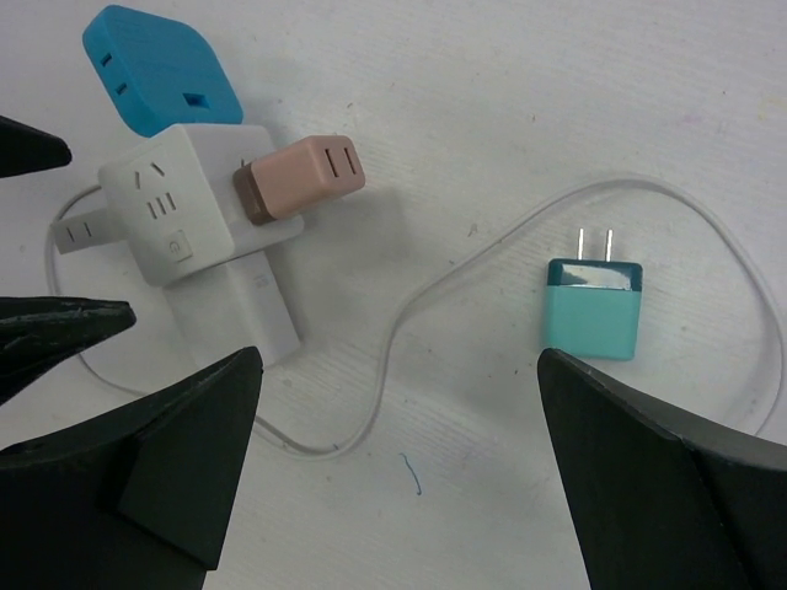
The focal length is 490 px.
How far is the pinkish-brown plug at (x=315, y=171) from me, looking through this camera?
A. 2.1 inches
B. 7.7 inches
C. 1.1 inches
D. 4.0 inches
B
Find the left/right offset of the teal square plug at (x=594, y=295) relative to the tips of the gripper.
A. right 3.4 inches
B. left 3.4 inches
A
Lateral shift needed to align the end effector with the blue plug at (x=162, y=76)?
A. right 4.2 inches
B. left 4.2 inches
B
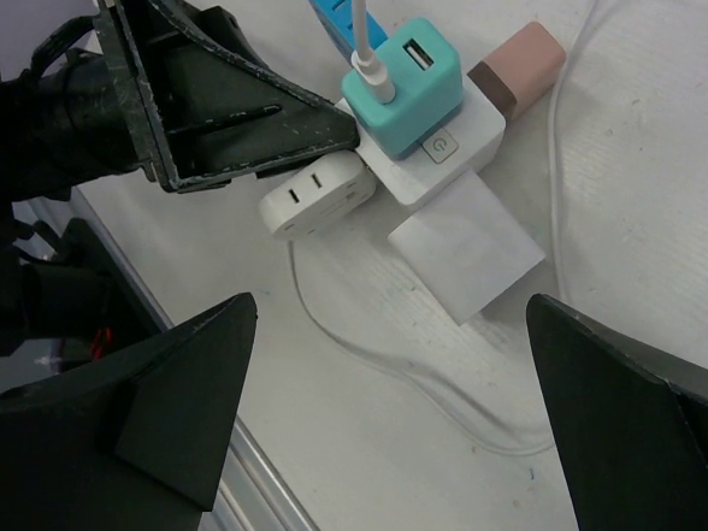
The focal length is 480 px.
How far is the white socket block at (x=461, y=242) from me, looking through this camera?
A. 8.5 inches
B. 4.6 inches
C. 15.6 inches
A
Find the left/right offset of the white plug at (x=330, y=187) relative to the tips of the gripper.
A. left 1.1 inches
B. right 1.1 inches
A
Lateral shift needed to align the end effector with the teal charger at (x=422, y=60)?
Right 0.4 inches.
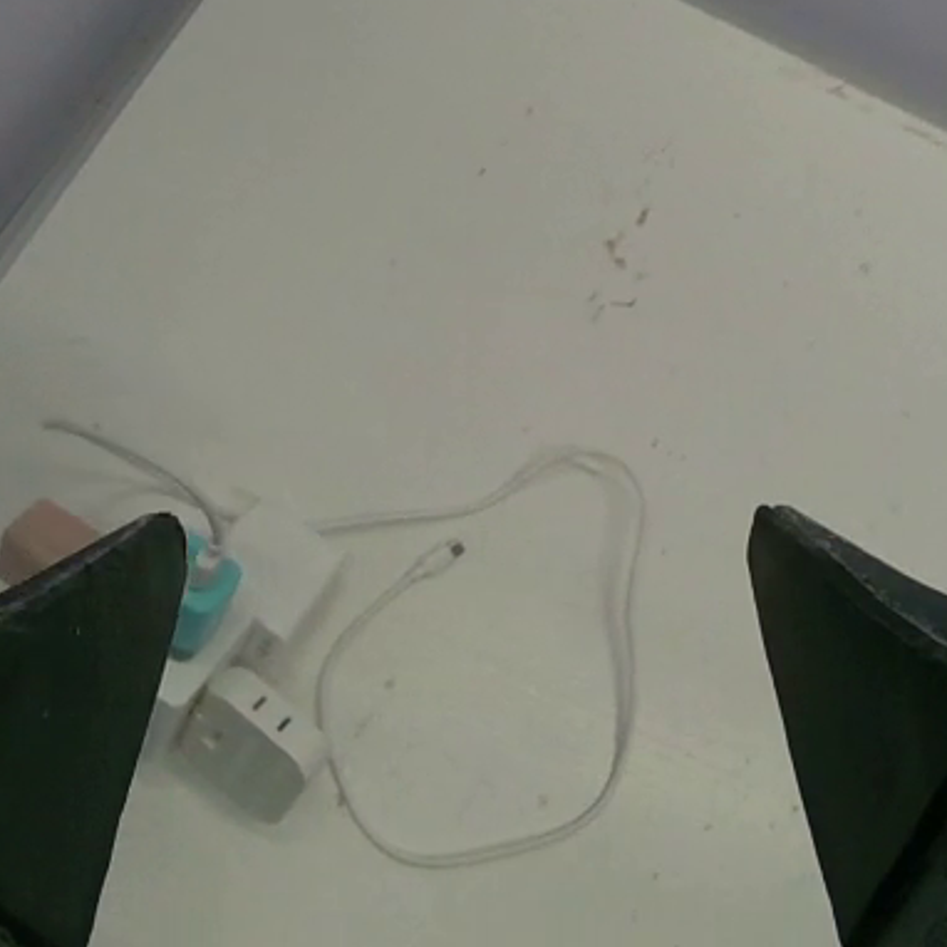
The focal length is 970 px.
How far is the teal plug at (x=204, y=598) from me, looking through this camera?
A. 21.4 inches
B. 13.8 inches
C. 51.9 inches
D. 33.3 inches
B
Find the left/right offset of the teal plug at (x=204, y=598) relative to the tips of the gripper.
A. right 4.2 inches
B. left 4.2 inches
B
